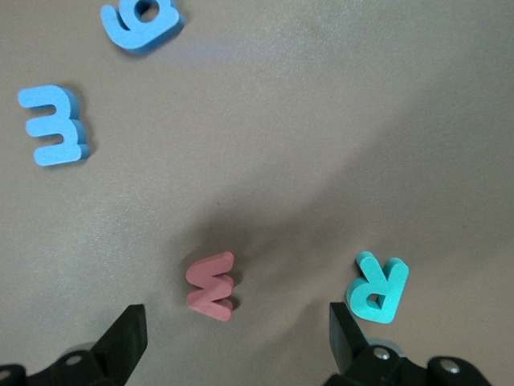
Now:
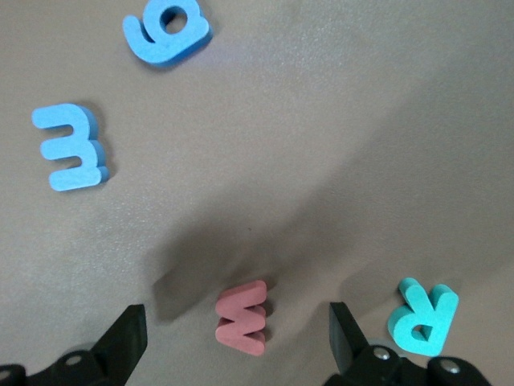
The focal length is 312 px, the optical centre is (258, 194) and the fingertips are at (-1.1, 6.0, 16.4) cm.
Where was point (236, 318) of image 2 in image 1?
[204, 285]
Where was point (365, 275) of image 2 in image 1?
[326, 250]
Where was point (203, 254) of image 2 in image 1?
[176, 226]
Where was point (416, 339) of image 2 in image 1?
[370, 307]
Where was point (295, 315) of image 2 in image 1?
[261, 285]
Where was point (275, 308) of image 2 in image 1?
[242, 278]
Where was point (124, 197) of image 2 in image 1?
[103, 173]
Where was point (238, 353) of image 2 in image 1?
[207, 318]
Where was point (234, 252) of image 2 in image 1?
[204, 224]
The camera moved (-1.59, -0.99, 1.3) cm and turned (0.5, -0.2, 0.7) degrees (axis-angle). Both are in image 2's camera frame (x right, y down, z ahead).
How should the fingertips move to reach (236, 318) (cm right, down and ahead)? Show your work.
In image 1: (204, 285)
Lens distortion: small
Without the rotation = (204, 285) rotated by (-0.5, 0.2, -0.7) degrees = (206, 289)
Shift in x = 206 - 236 = -30 px
Pixels from centre = 206 - 258 = -52 px
Depth = (focal length × move right - pixels from centre × move ahead) / shift = (312 × (-1.59) - (-52) × 1.3) / (-30) = (-496.08 - (-67.6)) / (-30) = -428.48 / (-30) = 14.3 cm
Right of the camera = (x - centre x) × depth / focal length = (236 - 258) × 14.3 / 312 = -1.0 cm
Down from the camera = (y - centre y) × depth / focal length = (318 - 194) × 14.3 / 312 = 5.7 cm
From the fingertips = (right, down, depth) - fingertips = (-1.0, 5.7, 14.3) - (-1.1, 6.0, 16.4) = (0.1, -0.3, -2.1) cm
Would the fingertips close on that exact spot? yes
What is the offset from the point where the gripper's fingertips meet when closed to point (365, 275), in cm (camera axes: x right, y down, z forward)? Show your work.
In image 1: (326, 250)
Lens distortion: small
Without the rotation = (326, 250) rotated by (-0.5, 0.2, -0.7) degrees = (328, 252)
Shift in x = 328 - 365 = -37 px
Pixels from centre = 328 - 258 = 70 px
Depth = (focal length × move right - pixels from centre × move ahead) / shift = (312 × (-1.59) - 70 × 1.3) / (-37) = (-496.08 - 91) / (-37) = -587.08 / (-37) = 15.9 cm
Right of the camera = (x - centre x) × depth / focal length = (365 - 258) × 15.9 / 312 = 5.5 cm
Down from the camera = (y - centre y) × depth / focal length = (275 - 194) × 15.9 / 312 = 4.1 cm
From the fingertips = (right, down, depth) - fingertips = (5.5, 4.1, 15.9) - (-1.1, 6.0, 16.4) = (6.6, -1.9, -0.5) cm
Would the fingertips close on that exact spot? no
